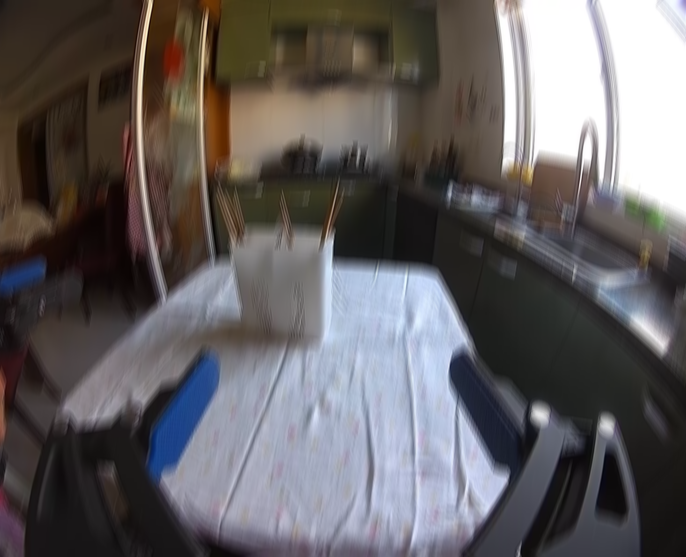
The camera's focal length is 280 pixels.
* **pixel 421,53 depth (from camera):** 1.677 meters
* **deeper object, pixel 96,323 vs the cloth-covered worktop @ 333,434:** pixel 96,323
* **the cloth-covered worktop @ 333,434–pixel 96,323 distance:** 2.175 meters
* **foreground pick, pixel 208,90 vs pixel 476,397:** pixel 476,397
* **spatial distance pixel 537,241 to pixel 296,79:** 2.090 meters
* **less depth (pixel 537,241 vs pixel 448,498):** pixel 448,498
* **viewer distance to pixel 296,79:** 1.832 meters
